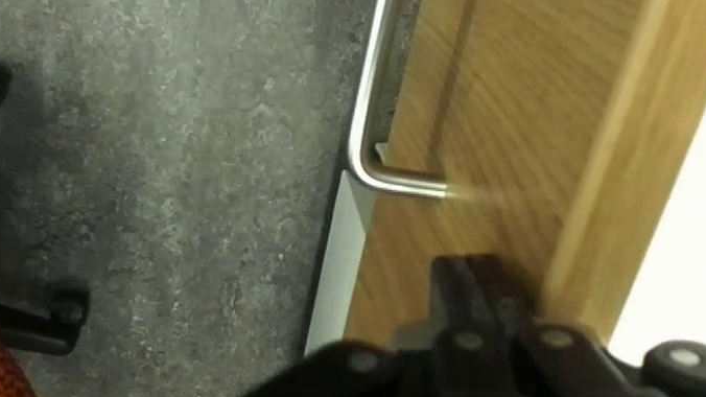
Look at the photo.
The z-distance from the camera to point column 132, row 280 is 110 centimetres.
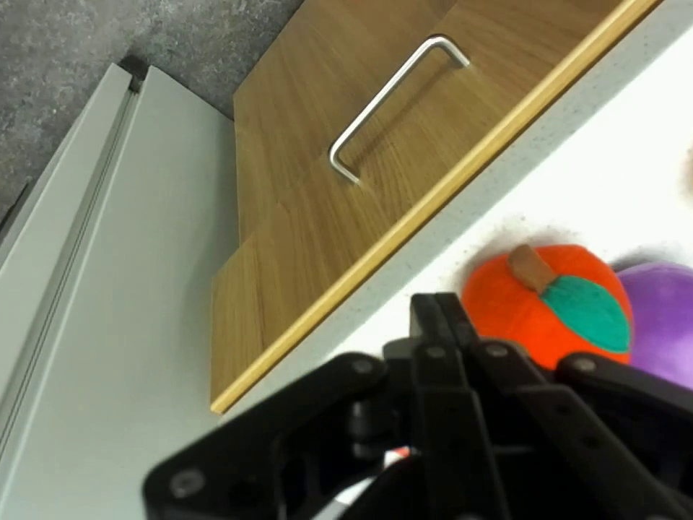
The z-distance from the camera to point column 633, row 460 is 8 centimetres.
